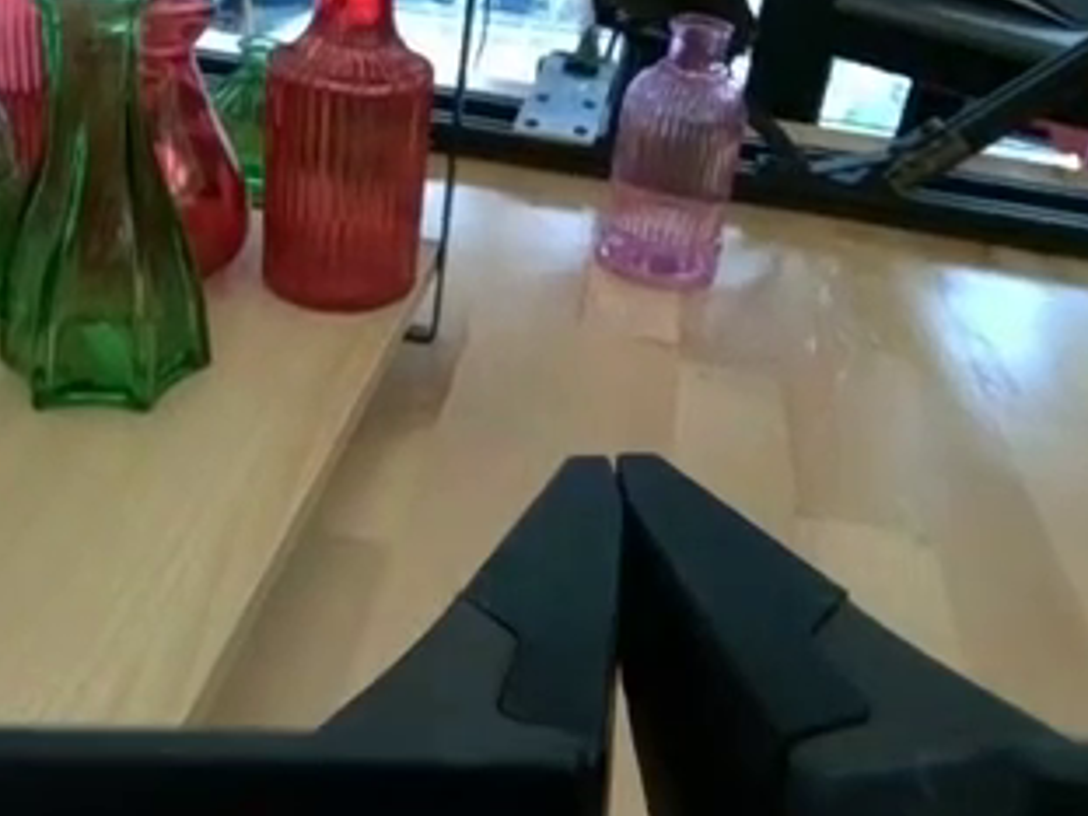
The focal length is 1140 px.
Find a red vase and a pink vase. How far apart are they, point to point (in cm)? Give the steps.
Red vase: at (355, 82), depth ≈ 38.3 cm
Pink vase: at (680, 134), depth ≈ 53.8 cm
Difference across the image ≈ 13.4 cm
Depth difference = 53.8 - 38.3 = 15.5 cm
Straight-line distance = √(difference across the image² + depth difference²) = √(13.4² + 15.5²) = 20.5 cm
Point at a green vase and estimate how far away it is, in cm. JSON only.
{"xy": [106, 320], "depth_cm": 34.7}
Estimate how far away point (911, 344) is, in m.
0.546
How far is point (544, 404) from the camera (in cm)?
45.9
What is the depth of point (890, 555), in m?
0.400
